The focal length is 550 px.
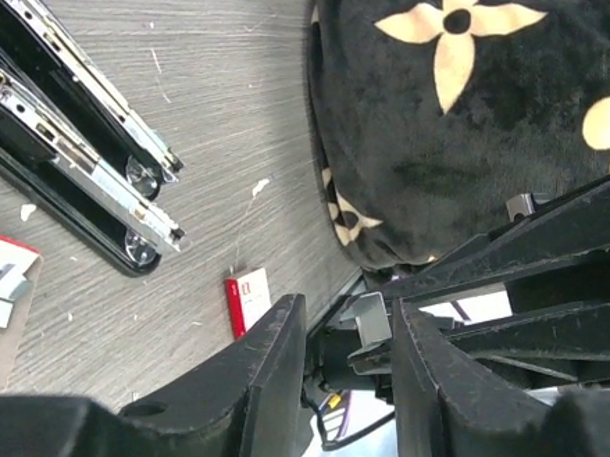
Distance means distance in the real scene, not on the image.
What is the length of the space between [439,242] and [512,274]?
43.8cm

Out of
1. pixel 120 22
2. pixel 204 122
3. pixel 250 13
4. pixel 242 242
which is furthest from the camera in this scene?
pixel 250 13

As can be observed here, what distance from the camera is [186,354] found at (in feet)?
1.31

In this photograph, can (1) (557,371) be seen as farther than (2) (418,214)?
No

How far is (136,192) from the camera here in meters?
0.33

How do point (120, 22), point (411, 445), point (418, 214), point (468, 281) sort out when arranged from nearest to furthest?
point (411, 445)
point (468, 281)
point (120, 22)
point (418, 214)

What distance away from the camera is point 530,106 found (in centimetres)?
49.7

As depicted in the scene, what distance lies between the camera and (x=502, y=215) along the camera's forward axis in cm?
53.7

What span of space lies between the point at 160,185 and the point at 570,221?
0.892 ft

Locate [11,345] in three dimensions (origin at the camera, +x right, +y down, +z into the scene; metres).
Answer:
(-0.144, 0.058, 0.280)

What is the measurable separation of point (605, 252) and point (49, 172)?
27.0 centimetres

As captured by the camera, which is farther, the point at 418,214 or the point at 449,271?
the point at 418,214

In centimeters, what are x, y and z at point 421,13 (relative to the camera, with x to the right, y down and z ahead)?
(12.1, -22.2, 55.8)

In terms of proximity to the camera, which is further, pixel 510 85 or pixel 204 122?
pixel 510 85

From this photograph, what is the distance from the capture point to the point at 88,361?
0.33m

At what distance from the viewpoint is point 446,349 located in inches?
3.94

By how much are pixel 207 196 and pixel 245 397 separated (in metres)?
0.37

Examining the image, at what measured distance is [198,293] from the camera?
0.42 m

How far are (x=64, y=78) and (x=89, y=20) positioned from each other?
0.07m

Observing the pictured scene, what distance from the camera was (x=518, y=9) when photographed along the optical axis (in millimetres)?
521

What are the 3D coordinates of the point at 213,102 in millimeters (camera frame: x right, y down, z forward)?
(-74, -103, 455)

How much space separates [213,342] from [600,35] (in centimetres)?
43.6

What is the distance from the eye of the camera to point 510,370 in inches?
7.02
